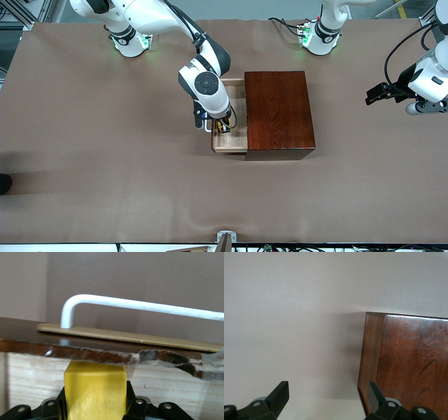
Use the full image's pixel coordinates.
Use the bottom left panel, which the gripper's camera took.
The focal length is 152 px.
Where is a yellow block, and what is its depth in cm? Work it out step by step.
Location: (95, 397)
Edges: (65, 393), (126, 393)
Apparent size = 126 - 65 = 61 px
Real size ≈ 5.0 cm
Distance from the camera = focal length × real size / apparent size = 152 × 5.0 / 61 = 12.5 cm
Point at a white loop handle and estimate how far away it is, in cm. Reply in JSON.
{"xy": [146, 306], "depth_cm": 12.7}
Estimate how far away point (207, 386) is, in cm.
17.1
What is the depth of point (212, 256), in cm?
24.8
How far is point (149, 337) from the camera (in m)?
0.132
